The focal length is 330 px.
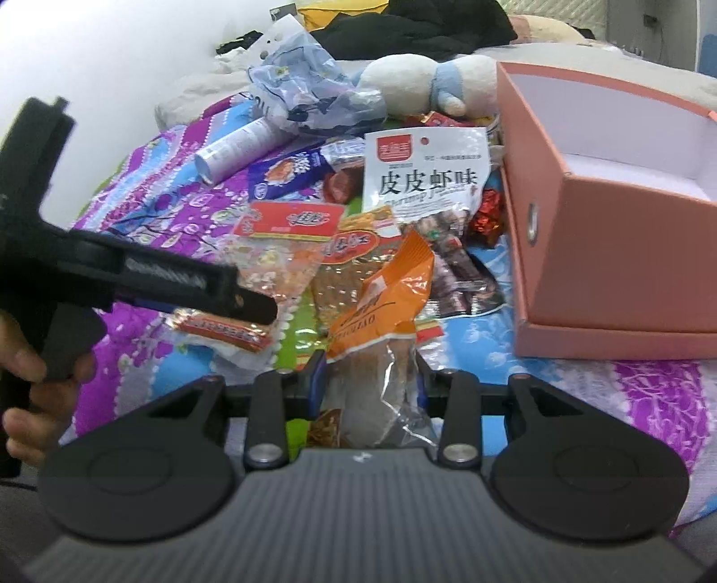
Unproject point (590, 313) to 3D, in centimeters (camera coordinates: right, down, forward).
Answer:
(12.7, 1.9, 15.5)

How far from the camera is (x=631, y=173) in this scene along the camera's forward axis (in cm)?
31.5

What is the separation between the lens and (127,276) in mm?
109

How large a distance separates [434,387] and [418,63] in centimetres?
47.1

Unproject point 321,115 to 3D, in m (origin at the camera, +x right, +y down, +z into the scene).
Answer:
(-0.058, -0.227, 0.420)

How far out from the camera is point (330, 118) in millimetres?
422

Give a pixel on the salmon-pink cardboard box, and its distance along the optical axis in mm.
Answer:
[618,250], 123 mm

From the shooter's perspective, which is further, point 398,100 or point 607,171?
point 398,100

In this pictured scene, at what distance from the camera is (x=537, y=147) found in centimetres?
15.2

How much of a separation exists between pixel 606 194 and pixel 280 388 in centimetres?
14.0

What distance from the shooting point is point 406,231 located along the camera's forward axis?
27.1cm

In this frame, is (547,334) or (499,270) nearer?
(547,334)

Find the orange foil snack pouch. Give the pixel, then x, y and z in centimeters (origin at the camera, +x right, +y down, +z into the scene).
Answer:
(385,295), at (0.8, 0.6, 13.4)

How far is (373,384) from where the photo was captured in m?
0.114

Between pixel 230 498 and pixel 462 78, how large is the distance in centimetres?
49.5

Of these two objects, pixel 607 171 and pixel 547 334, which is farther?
pixel 607 171

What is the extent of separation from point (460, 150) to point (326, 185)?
15.0 cm

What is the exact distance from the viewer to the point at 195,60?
134.5 cm

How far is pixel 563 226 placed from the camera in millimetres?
127
